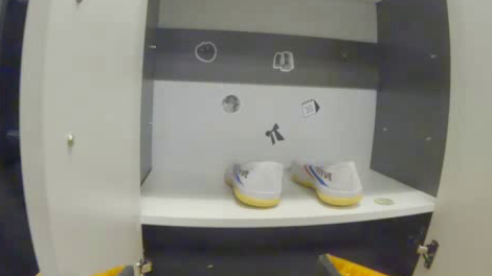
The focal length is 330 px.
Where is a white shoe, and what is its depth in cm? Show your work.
Pixel: (252, 177)
Edges: (228, 184), (282, 184)
Apparent size = 282 - 228 = 54 px
Real size ~ 8.9 cm
Depth = focal length * real size / apparent size = 330 * 8.9 / 54 = 54.4 cm
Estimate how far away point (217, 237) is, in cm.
77.1
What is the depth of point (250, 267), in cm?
69.2
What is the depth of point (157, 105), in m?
0.728
